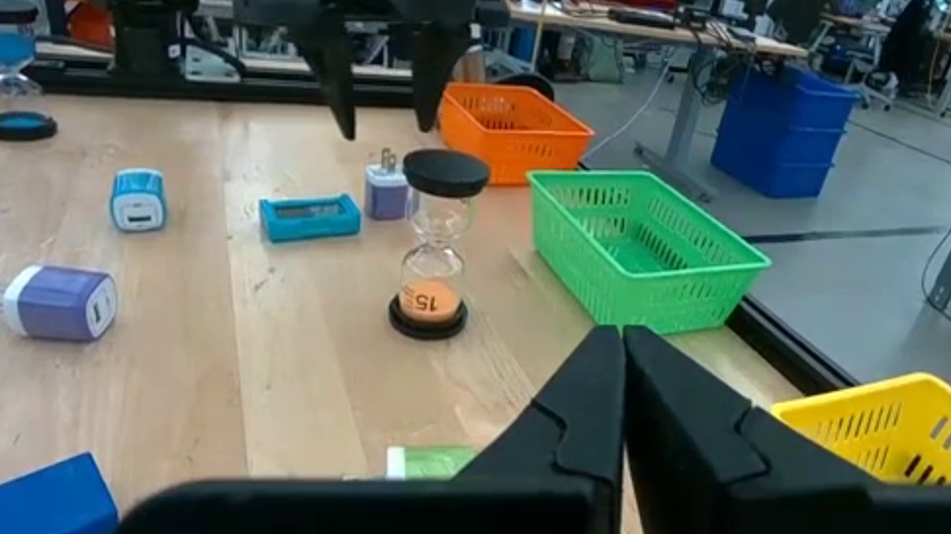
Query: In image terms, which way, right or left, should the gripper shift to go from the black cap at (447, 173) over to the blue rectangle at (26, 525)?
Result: Left
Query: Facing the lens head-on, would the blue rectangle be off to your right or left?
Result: Right
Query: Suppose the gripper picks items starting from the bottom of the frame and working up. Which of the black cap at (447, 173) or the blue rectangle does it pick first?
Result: The blue rectangle
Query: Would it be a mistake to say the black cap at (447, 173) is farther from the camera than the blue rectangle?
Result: No
